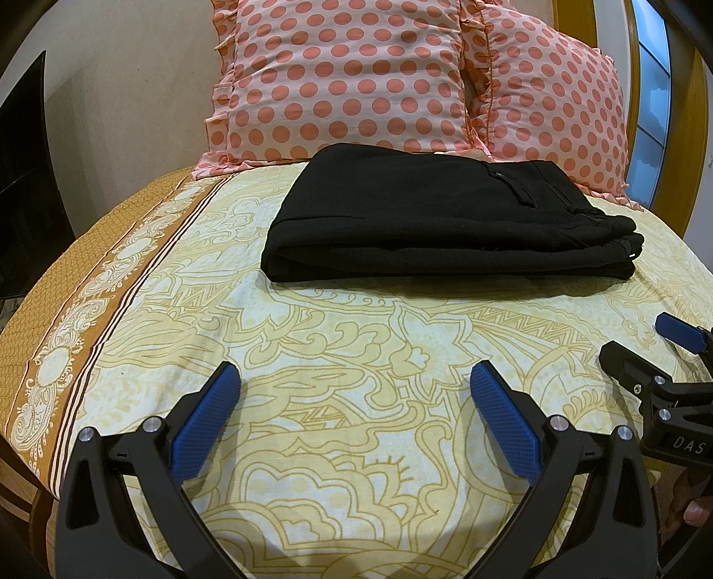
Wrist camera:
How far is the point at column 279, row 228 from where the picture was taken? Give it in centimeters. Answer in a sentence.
The point at column 279, row 228 sits 15.6 cm from the camera.
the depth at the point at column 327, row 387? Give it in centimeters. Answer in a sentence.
The camera is separated from the point at column 327, row 387 by 11.0 cm.
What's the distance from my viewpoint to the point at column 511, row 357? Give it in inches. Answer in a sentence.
Looking through the camera, the point at column 511, row 357 is about 4.6 in away.
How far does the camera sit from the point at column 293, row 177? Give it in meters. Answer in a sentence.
The distance from the camera to the point at column 293, row 177 is 0.316 m.
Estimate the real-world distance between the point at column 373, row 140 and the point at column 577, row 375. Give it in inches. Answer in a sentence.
Measured in 3D, the distance from the point at column 373, row 140 to the point at column 577, row 375 is 15.4 in.
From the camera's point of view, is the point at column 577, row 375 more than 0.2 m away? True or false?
False.
